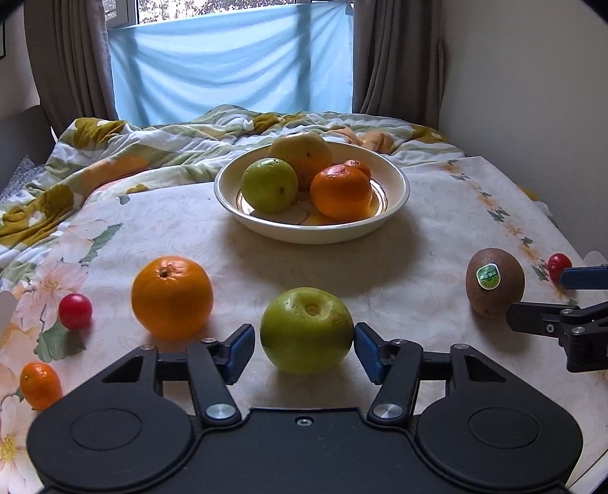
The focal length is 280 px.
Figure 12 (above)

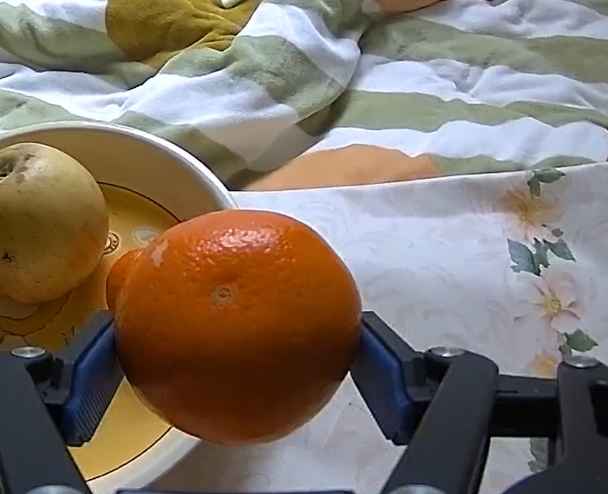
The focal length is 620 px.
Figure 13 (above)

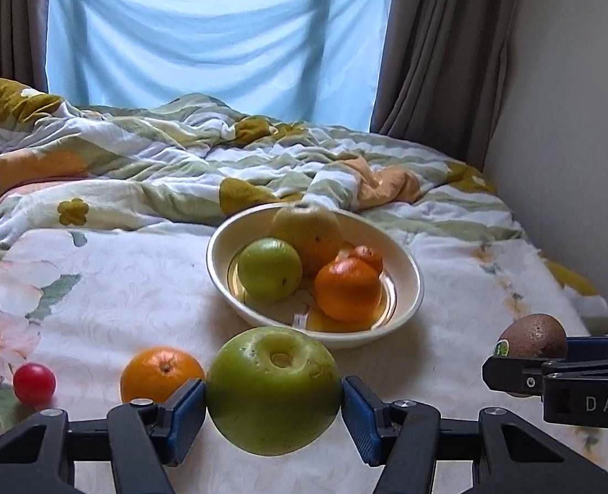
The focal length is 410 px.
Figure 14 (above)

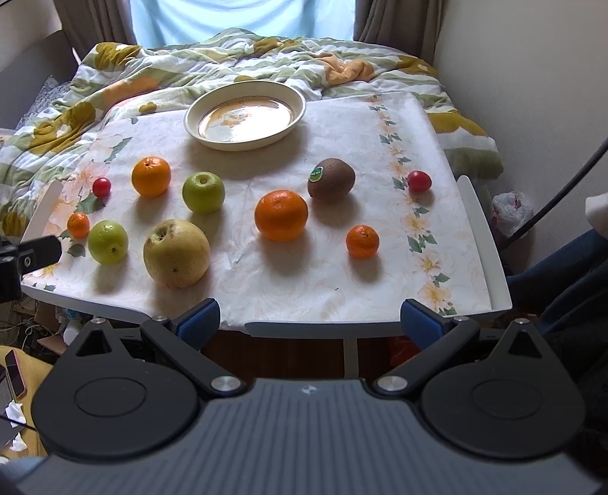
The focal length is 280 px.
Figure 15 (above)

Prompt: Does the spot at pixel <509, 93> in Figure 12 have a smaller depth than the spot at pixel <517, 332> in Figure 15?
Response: Nope.

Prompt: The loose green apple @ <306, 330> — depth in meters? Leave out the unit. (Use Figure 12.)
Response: 0.125

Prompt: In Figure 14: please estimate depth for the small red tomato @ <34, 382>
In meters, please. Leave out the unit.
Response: 0.219

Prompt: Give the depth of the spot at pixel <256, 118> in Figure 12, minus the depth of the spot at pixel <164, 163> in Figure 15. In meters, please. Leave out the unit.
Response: 0.677

